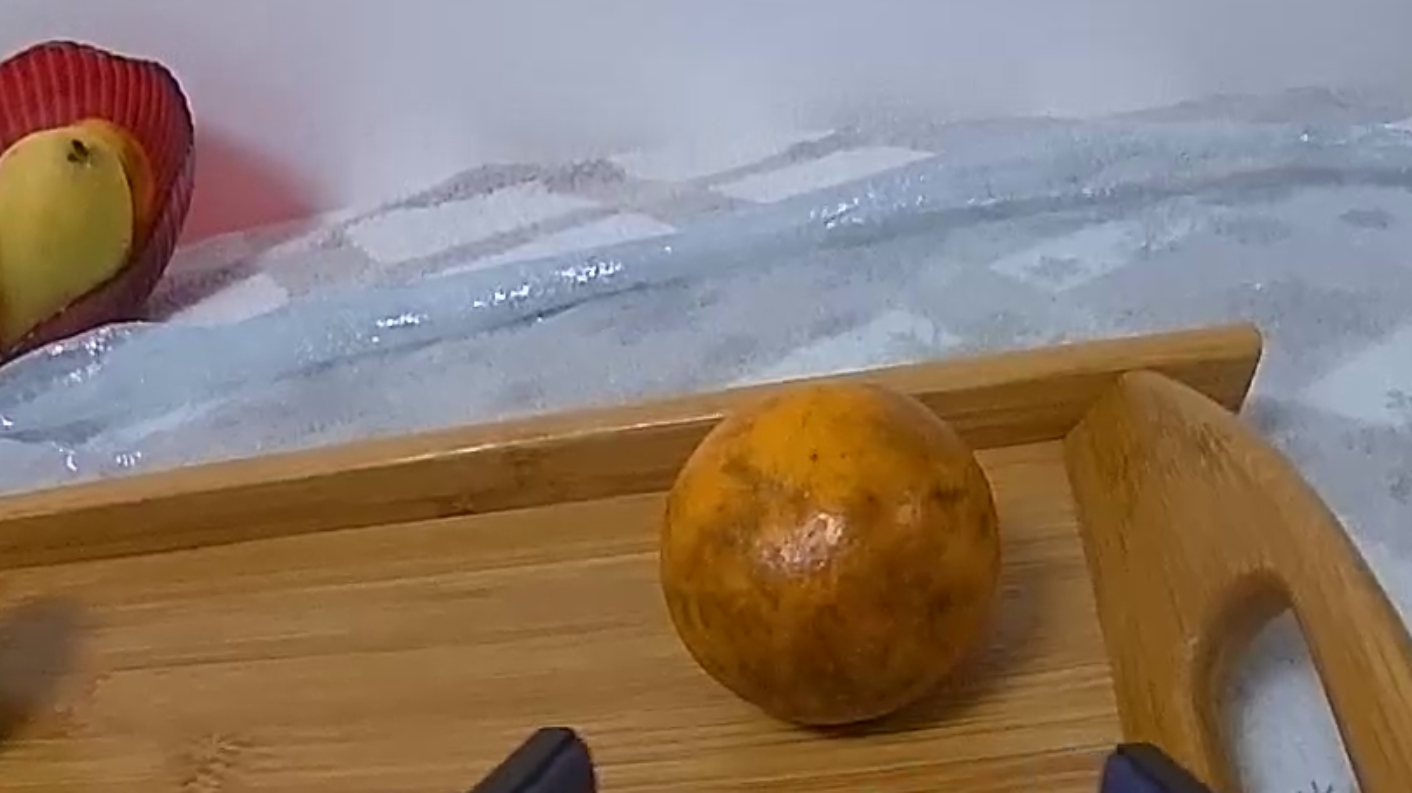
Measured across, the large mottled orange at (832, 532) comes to 51 millimetres.
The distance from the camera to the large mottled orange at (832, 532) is 183 millimetres.
